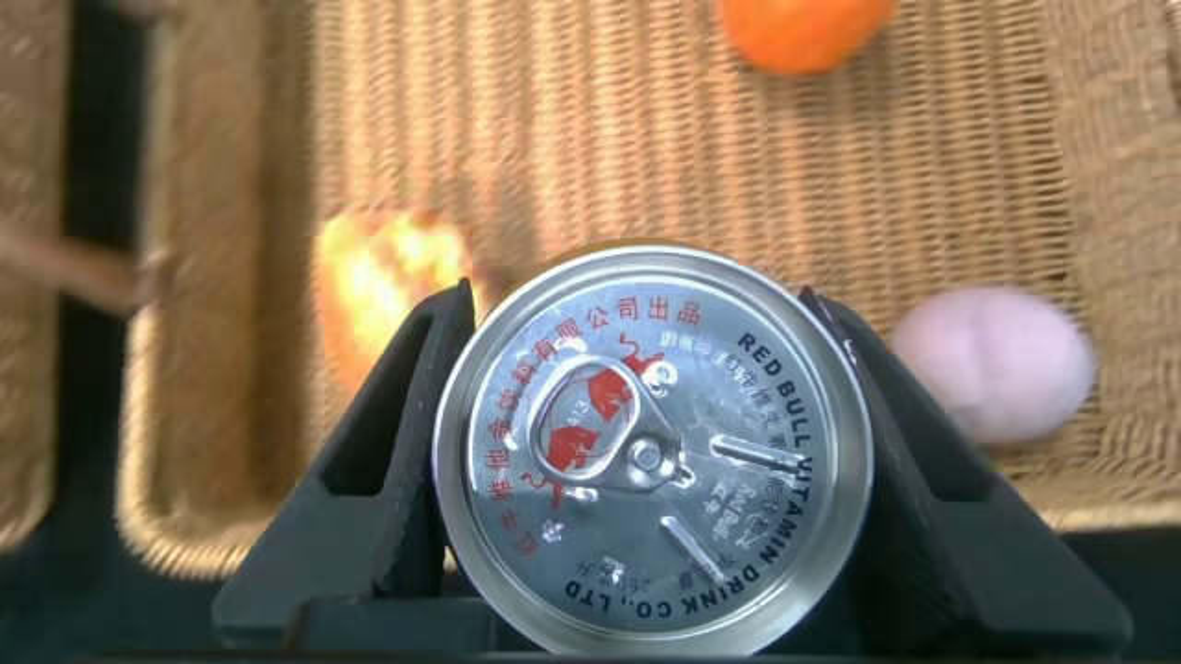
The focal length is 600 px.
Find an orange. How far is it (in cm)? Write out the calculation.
Position in the image: (801, 28)
Edge pixels: (727, 36), (870, 36)
Size in the image = 870 - 727 = 143 px
Real size ≈ 5.8 cm
Distance = focal length · real size / size in the image = 600 · 5.8 / 143 = 24.3 cm
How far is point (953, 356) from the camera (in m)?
0.227
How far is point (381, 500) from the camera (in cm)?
8.4
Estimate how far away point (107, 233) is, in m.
0.272
